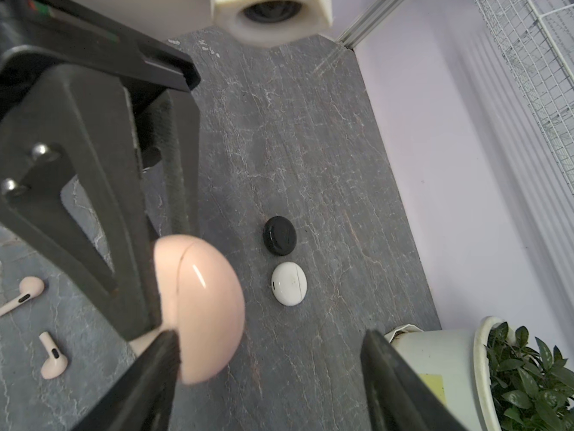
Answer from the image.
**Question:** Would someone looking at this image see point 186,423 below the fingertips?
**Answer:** Yes

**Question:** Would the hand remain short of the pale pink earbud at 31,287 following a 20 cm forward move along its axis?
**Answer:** No

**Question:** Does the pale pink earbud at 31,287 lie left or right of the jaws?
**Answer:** Left

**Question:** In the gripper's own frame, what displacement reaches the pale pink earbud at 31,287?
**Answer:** Left: 19.0 cm / down: 8.3 cm / forward: 10.8 cm

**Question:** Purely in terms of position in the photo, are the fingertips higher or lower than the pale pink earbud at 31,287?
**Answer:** Lower

